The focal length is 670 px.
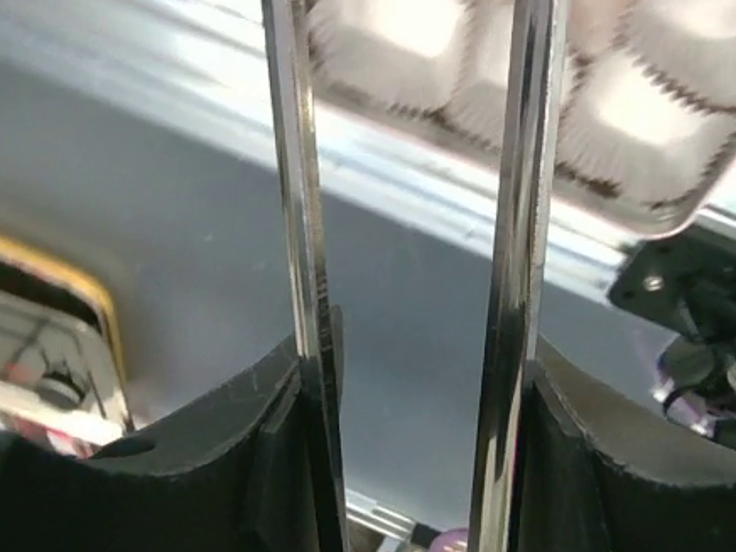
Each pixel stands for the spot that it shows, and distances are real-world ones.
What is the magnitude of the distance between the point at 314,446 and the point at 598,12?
20.8 cm

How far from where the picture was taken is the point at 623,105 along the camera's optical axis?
26.6 cm

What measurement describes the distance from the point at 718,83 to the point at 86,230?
454 mm

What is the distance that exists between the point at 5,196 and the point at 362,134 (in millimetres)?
329

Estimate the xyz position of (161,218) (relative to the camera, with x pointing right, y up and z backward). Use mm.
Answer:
(-145, 41, -480)

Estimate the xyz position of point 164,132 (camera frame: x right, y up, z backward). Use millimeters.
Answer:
(-124, 88, -414)

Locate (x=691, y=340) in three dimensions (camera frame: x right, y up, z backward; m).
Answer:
(0.186, -0.037, -0.369)

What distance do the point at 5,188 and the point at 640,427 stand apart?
0.551m

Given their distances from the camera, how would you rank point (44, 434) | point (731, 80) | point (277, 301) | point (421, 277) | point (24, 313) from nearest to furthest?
point (731, 80), point (421, 277), point (277, 301), point (24, 313), point (44, 434)

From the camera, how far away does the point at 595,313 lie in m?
0.390

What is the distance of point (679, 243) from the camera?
1.064 ft

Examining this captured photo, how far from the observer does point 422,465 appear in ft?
1.992

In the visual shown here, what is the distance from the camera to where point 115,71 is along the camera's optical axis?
394 millimetres

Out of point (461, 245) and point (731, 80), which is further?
point (461, 245)

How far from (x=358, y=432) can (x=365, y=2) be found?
0.415 m

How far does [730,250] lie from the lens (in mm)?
318

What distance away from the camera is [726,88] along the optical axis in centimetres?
23.7

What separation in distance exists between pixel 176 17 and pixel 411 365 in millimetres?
284

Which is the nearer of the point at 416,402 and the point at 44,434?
the point at 416,402

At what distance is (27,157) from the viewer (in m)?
0.486

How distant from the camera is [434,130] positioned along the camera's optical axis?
0.292 metres

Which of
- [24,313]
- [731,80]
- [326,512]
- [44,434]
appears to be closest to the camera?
[326,512]

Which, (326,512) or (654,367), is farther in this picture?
(654,367)
